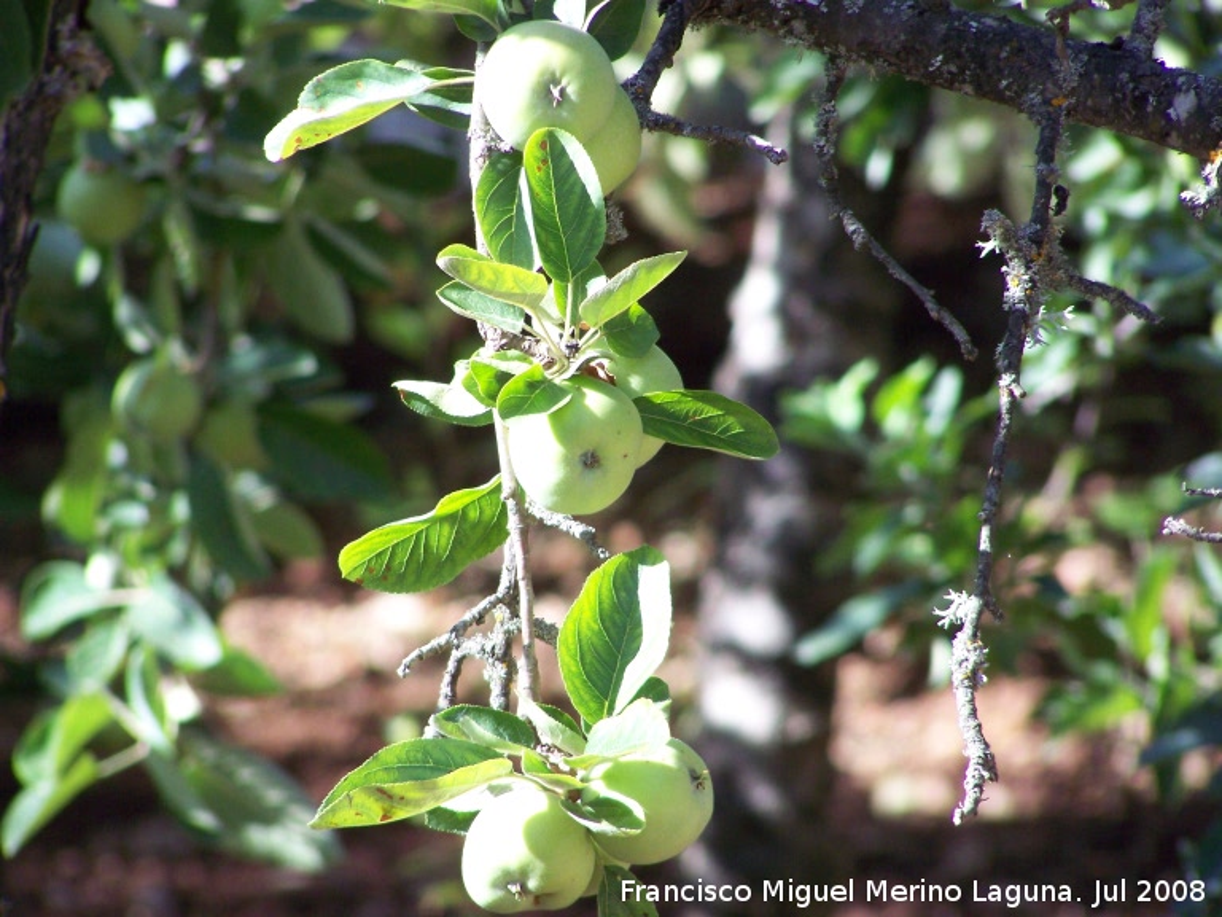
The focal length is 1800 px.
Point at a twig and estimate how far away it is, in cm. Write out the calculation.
Position in the image: (850, 217)
Endpoints: (825, 67), (965, 357)
Span in the image = sqrt((965 - 825)^2 + (357 - 67)^2) = 322 px
Real span ≈ 13.2 cm
Depth = focal length * real span / span in the image = 1800 * 13.2 / 322 = 73.8 cm
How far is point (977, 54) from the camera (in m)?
0.75
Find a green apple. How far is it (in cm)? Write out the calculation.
Position in the image: (546, 81)
Endpoints: (476, 83), (614, 80)
Span in the image = sqrt((614 - 476)^2 + (83 - 80)^2) = 138 px
Real span ≈ 5.2 cm
Depth = focal length * real span / span in the image = 1800 * 5.2 / 138 = 67.8 cm
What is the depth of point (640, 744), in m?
0.65
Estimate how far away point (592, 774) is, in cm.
67.1
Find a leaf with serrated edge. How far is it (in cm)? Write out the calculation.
Position in the image: (406, 796)
Endpoints: (311, 822), (513, 766)
Span in the image = sqrt((513 - 311)^2 + (822 - 766)^2) = 210 px
Real span ≈ 7.4 cm
Depth = focal length * real span / span in the image = 1800 * 7.4 / 210 = 63.4 cm
